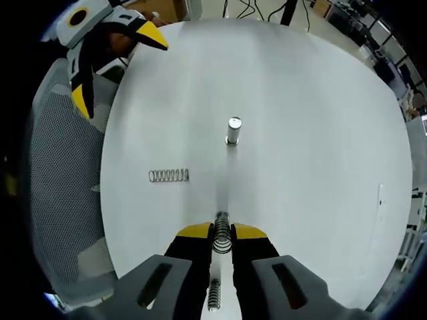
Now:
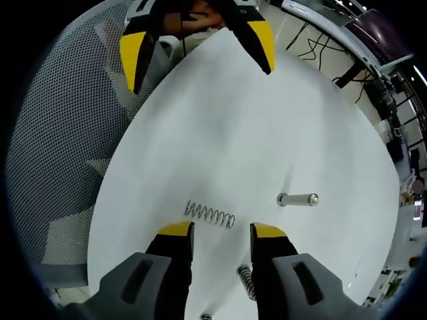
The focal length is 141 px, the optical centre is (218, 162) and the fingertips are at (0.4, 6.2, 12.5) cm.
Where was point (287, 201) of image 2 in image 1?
[237, 139]
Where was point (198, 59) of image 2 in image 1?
[136, 67]
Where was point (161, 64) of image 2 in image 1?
[108, 88]
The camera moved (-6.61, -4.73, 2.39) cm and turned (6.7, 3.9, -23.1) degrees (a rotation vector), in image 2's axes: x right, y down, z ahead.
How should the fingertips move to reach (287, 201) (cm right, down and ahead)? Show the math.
In image 1: (237, 139)
Lens distortion: too large to triangulate
Depth ≈ 14.1 cm
Right of the camera ≈ 7.6 cm
Down from the camera ≈ 4.3 cm
From the fingertips = (right, down, depth) - fingertips = (7.6, 4.3, 14.1) - (0.4, 6.2, 12.5) = (7.2, -1.9, 1.6) cm
Between the fingers? no
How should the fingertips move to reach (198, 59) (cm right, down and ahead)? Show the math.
In image 1: (136, 67)
Lens distortion: too large to triangulate
Depth ≈ 20.0 cm
Right of the camera ≈ -3.6 cm
Down from the camera ≈ -18.2 cm
From the fingertips = (right, down, depth) - fingertips = (-3.6, -18.2, 20.0) - (0.4, 6.2, 12.5) = (-4.0, -24.4, 7.5) cm
Between the fingers? no
